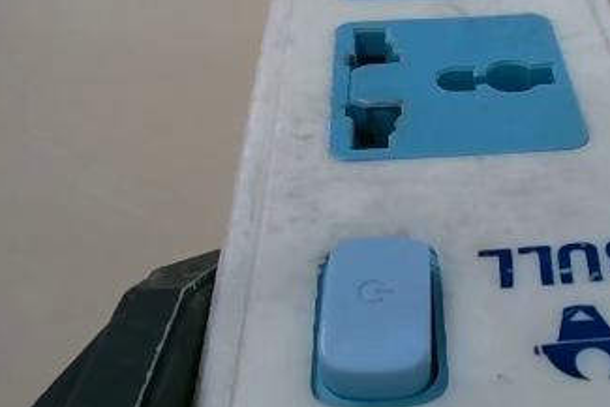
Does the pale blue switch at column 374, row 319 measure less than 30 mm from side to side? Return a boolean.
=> true
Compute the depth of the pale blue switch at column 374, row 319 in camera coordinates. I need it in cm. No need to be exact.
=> 7
